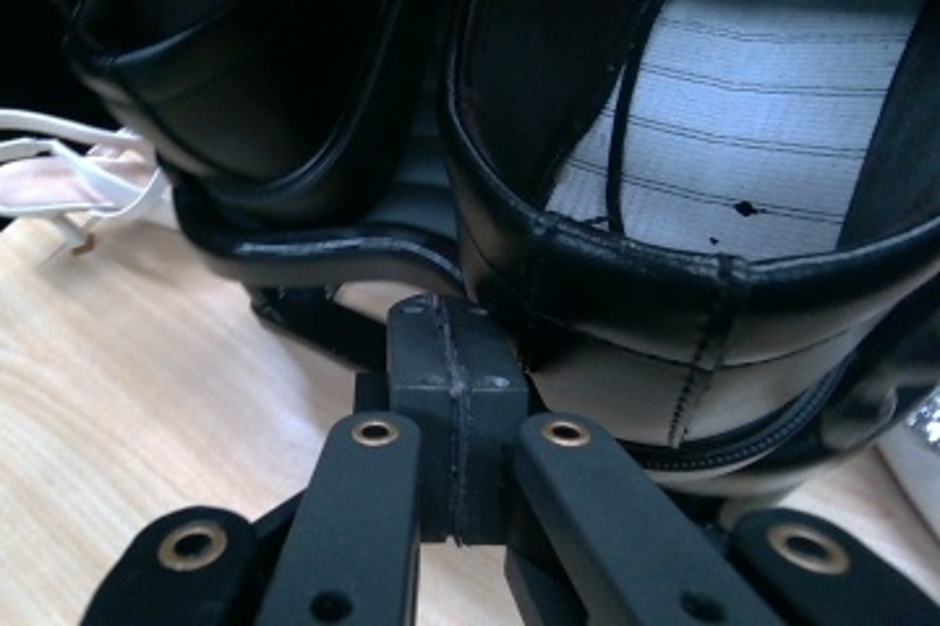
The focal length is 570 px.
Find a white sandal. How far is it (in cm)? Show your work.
Location: (50, 183)
Endpoints: (51, 221), (70, 121)
Size in the image = sqrt((70 - 51)^2 + (221 - 121)^2) = 102 px
Physical size: about 6.5 cm
Distance = focal length * physical size / size in the image = 570 * 6.5 / 102 = 36.3 cm
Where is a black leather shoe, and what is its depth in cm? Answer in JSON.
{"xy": [732, 342], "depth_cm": 7.4}
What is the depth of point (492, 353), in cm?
9.1
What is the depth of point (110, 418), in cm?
32.6
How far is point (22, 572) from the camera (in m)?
0.284
